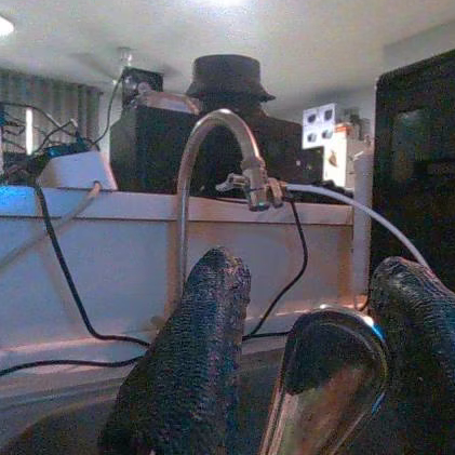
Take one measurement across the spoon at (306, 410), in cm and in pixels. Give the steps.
True size ≈ 2.0 cm
Opposite edges: (271, 400), (358, 425)
Apparent size = √((358 - 271)² + (425 - 400)²) = 91 px
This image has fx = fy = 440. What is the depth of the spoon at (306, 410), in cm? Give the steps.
Distance from the camera = focal length · true size / apparent size = 440 · 2.0 / 91 = 9.7 cm
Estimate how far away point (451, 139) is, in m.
0.581
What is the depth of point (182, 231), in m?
0.567
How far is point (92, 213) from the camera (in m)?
0.530
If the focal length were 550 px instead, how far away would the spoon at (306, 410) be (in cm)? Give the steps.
Distance from the camera = focal length · true size / apparent size = 550 · 2.0 / 91 = 12.1 cm
